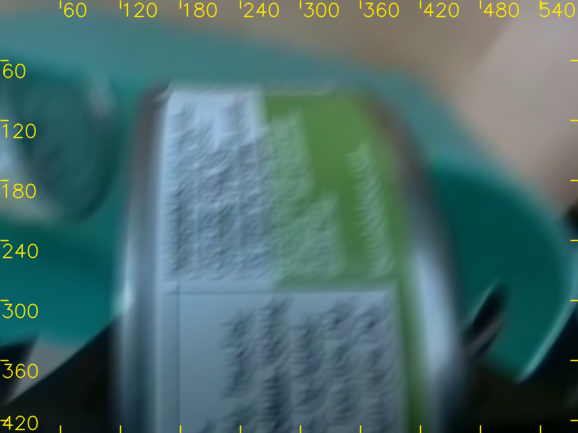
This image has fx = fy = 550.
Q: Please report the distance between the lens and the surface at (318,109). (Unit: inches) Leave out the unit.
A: 3.3
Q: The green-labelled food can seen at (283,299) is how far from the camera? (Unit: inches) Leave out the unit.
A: 2.5
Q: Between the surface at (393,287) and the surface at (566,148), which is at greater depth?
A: surface at (566,148)
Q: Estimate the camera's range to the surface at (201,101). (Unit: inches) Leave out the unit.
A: 3.2
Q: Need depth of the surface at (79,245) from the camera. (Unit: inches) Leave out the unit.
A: 12.5
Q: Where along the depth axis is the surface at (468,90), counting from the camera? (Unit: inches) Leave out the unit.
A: 10.9
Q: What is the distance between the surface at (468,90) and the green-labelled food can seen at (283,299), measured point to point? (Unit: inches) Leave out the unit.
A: 9.4
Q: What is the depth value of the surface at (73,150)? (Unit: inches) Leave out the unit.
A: 10.9
